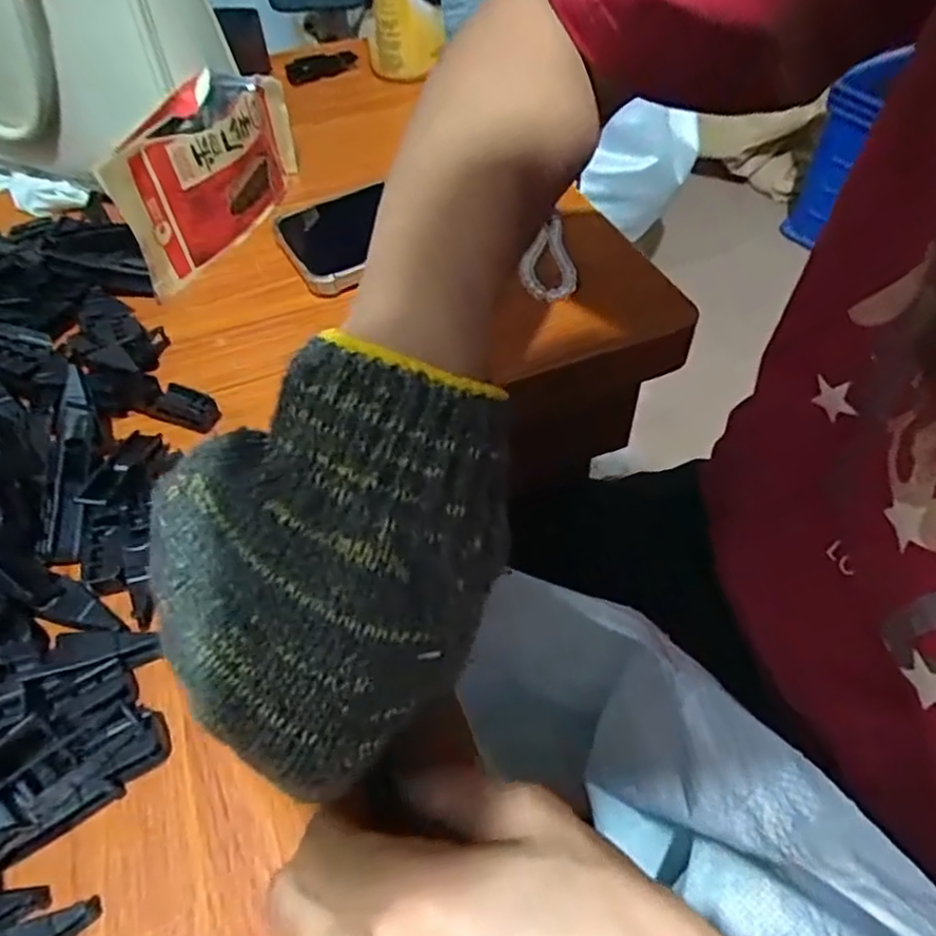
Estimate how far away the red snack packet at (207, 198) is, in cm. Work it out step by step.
Edge pixels: (126, 223), (283, 92)
True span ≈ 12.8 cm
Span in pixels = √((283 - 126)² + (223 - 92)²) = 204 px
Focal length ≈ 680 px
Depth = focal length · true span / span in pixels = 680 · 12.8 / 204 = 42.7 cm
